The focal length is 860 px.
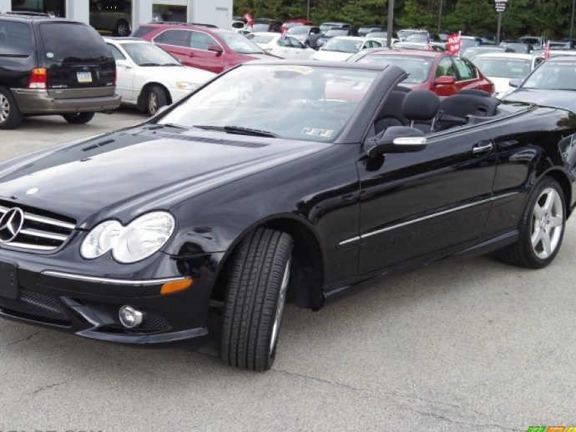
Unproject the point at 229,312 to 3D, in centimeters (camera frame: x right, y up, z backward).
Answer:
(-26, -43, -387)

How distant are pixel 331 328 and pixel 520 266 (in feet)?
6.58

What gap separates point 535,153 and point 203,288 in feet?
10.1

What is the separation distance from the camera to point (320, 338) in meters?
4.62

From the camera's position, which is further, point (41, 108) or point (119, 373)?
point (41, 108)

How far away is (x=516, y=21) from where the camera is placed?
63.0 m

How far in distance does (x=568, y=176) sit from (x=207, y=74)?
10.2 meters

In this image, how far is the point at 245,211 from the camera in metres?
3.90

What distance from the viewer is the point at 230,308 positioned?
387 centimetres

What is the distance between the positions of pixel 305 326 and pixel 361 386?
0.84 m

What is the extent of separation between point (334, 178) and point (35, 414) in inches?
71.2

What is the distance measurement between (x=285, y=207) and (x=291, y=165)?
0.30m

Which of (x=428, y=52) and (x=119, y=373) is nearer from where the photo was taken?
(x=119, y=373)

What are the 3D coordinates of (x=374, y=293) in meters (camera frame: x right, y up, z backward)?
(0.54, -0.48, -5.43)

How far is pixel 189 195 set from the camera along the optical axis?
3.85 meters

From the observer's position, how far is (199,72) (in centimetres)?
1571

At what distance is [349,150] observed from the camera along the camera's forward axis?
4.55 metres

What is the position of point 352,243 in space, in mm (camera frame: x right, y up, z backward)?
(330, -139, -4416)

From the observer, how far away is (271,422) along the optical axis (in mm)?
3588

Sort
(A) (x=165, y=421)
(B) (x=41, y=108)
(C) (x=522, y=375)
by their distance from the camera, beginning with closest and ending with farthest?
(A) (x=165, y=421) → (C) (x=522, y=375) → (B) (x=41, y=108)

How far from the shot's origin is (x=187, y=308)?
12.3ft

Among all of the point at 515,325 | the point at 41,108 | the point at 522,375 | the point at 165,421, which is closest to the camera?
the point at 165,421

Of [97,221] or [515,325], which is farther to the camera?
[515,325]
